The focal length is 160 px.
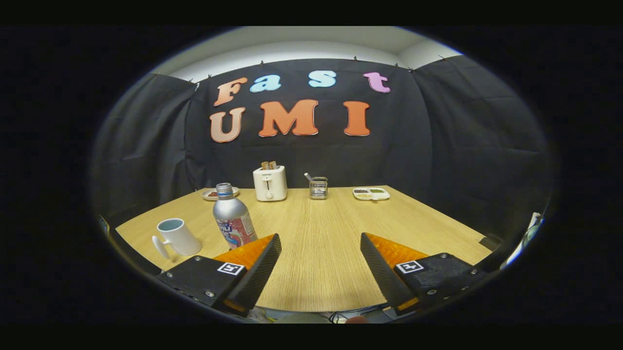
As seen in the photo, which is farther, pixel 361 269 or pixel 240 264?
pixel 361 269

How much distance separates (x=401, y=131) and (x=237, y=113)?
1.100 meters

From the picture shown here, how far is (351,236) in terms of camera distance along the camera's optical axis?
371 millimetres

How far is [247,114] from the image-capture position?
90.3 cm

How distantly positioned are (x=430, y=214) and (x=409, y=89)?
0.940 m

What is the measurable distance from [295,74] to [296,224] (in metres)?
1.034

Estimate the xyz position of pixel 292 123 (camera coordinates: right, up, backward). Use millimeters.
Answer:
(-142, 382, -894)

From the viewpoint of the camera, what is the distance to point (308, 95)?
85.0 cm

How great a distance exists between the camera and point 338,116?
866 mm

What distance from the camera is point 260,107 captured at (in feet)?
2.910

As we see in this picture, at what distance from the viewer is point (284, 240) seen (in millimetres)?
366

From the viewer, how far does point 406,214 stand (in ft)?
1.519

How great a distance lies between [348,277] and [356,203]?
43.2 cm

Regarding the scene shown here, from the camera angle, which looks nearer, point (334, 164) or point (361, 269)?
point (361, 269)

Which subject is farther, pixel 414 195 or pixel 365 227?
pixel 414 195

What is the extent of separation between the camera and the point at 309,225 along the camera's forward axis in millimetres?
456

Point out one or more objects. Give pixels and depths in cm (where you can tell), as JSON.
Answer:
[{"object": "dark cloth wall", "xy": [467, 146]}, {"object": "toaster", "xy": [269, 183], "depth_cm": 70.8}, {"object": "small square black-and-white marker", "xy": [230, 268], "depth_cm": 6.9}, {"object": "cup", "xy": [176, 236]}, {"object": "wooden table", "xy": [311, 228], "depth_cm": 43.5}, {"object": "small plate", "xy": [213, 194]}]

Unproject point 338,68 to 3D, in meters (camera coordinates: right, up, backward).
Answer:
(0.148, 0.847, -0.787)
